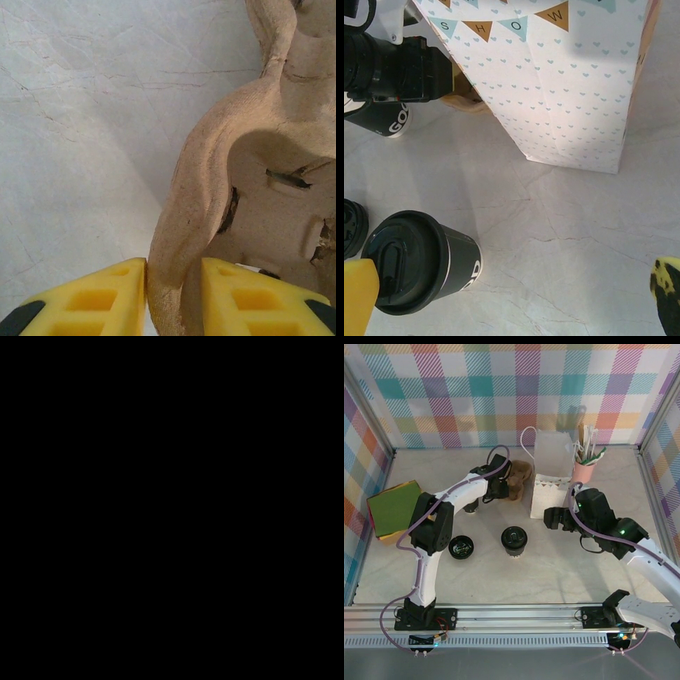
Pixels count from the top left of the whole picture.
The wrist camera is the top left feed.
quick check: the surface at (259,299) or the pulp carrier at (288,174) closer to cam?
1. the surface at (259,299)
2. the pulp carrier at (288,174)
1
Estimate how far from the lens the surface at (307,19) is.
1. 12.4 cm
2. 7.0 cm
1
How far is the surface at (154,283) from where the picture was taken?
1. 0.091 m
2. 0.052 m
1
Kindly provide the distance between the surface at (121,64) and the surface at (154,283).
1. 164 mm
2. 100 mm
2
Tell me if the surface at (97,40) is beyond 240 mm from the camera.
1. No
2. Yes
1
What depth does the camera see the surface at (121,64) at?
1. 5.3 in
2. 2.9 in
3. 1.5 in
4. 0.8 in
1
